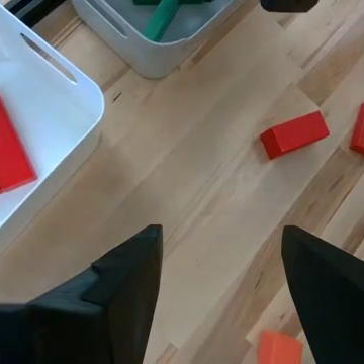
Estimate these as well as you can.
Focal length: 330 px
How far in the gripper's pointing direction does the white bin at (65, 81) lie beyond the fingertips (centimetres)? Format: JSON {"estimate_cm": 20}
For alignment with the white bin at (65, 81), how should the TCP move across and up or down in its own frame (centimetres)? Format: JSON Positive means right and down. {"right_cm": -13, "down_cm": -4}
